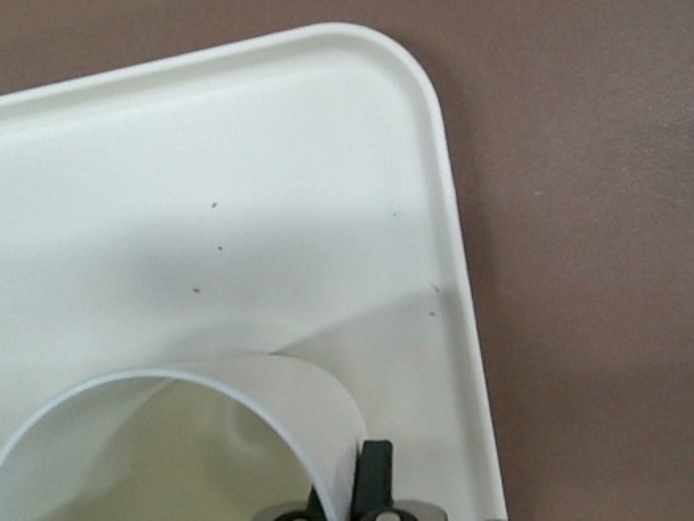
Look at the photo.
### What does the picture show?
A round, open-topped container stands on a tray with a rounded corner and a few tiny dark specks, with black gripper parts at the bottom edge.

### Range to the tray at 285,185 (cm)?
20.1

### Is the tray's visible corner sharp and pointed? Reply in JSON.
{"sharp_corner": false, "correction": "The tray's visible corner is rounded."}

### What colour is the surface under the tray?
The surface under the tray is brown.

